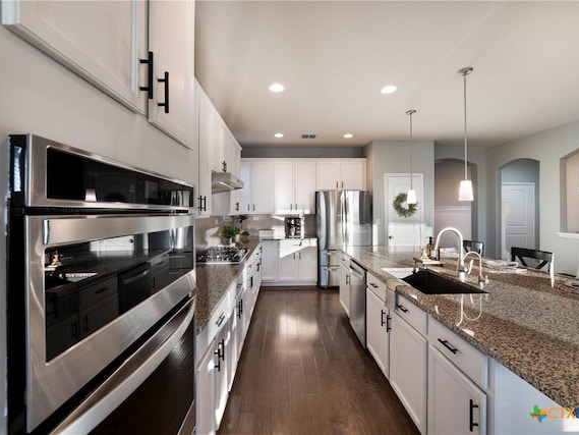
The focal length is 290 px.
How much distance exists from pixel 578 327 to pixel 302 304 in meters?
3.34

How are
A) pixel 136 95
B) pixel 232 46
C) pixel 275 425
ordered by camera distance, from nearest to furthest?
pixel 136 95 < pixel 275 425 < pixel 232 46

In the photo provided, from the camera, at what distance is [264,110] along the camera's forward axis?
364 centimetres

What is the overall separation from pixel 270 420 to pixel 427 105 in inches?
143

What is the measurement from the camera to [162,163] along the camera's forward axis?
88 centimetres

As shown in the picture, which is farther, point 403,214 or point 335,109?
point 403,214

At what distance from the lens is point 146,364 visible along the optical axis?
25.3 inches

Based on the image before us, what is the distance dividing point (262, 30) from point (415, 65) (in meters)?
1.40

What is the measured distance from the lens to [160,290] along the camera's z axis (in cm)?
79

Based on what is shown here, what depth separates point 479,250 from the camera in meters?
3.40

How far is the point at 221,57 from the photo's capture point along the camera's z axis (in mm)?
2402

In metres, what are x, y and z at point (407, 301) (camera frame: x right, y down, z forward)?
(0.74, 0.52, 1.79)

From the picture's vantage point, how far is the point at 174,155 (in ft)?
3.24

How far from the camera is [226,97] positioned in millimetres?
3201

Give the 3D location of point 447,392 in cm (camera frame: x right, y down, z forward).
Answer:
(75, 83, 136)

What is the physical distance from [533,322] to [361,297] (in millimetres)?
1598

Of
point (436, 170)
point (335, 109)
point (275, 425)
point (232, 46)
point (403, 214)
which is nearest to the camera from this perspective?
point (275, 425)

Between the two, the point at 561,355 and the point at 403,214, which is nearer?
the point at 561,355

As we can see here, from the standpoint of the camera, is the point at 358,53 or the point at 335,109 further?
the point at 335,109

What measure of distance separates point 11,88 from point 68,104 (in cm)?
12

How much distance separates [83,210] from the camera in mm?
482

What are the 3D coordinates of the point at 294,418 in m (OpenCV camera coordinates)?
(0.03, 1.34, 1.93)

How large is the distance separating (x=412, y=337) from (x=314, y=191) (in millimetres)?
3949
